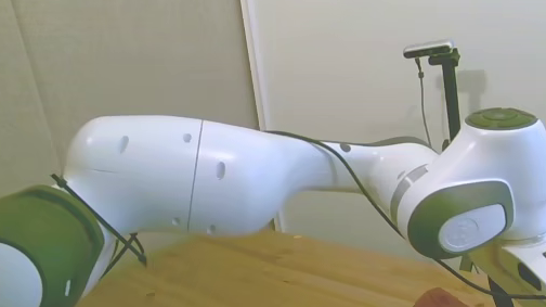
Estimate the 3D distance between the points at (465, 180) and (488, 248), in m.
0.12
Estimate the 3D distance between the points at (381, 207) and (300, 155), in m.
0.13
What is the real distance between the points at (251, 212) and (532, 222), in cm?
30.2
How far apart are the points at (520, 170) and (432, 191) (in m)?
0.09
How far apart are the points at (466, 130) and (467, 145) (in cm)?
1.9
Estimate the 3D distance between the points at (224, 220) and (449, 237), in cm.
22.2
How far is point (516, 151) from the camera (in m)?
0.42
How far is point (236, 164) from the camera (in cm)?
36.6
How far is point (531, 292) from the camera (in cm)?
50.4
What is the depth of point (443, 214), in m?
0.42
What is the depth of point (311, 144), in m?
0.49
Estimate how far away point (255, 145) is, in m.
0.38
